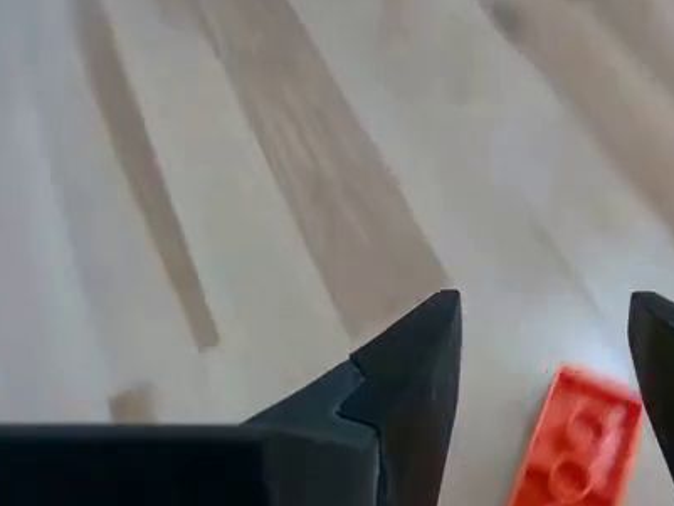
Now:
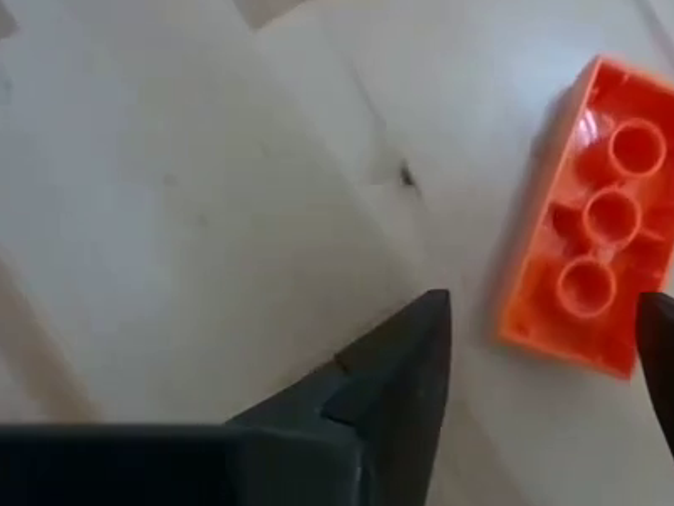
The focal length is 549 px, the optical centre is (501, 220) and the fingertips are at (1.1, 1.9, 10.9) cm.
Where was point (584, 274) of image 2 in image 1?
out of view
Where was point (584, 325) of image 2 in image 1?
out of view
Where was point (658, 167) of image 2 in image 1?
[601, 443]
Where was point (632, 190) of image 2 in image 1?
[585, 460]
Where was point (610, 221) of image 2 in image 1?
[571, 479]
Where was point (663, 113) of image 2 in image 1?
[603, 404]
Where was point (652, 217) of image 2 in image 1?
[599, 479]
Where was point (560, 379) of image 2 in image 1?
out of view
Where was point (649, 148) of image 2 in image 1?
[595, 430]
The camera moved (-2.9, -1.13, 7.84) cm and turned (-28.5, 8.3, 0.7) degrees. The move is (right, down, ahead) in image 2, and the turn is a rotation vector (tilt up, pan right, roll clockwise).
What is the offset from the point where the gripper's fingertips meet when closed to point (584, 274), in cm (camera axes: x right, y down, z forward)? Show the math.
Same point in image 1: out of view, so can't triangulate
Depth by eye ≈ 12.1 cm
Right of the camera = (x - centre x) * depth / focal length = (584 - 501) * 12.1 / 549 = 1.8 cm
Down from the camera = (y - centre y) * depth / focal length = (274 - 220) * 12.1 / 549 = 1.2 cm
From the fingertips = (right, down, depth) - fingertips = (1.8, 1.2, 12.1) - (1.1, 1.9, 10.9) = (0.7, -0.7, 1.2) cm
Between the fingers? maybe
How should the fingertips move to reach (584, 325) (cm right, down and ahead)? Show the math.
Same point in image 1: out of view, so can't triangulate
Depth by eye ≈ 12.2 cm
Right of the camera = (x - centre x) * depth / focal length = (584 - 501) * 12.2 / 549 = 1.8 cm
Down from the camera = (y - centre y) * depth / focal length = (325 - 220) * 12.2 / 549 = 2.3 cm
From the fingertips = (right, down, depth) - fingertips = (1.8, 2.3, 12.2) - (1.1, 1.9, 10.9) = (0.7, 0.4, 1.3) cm
Between the fingers? maybe
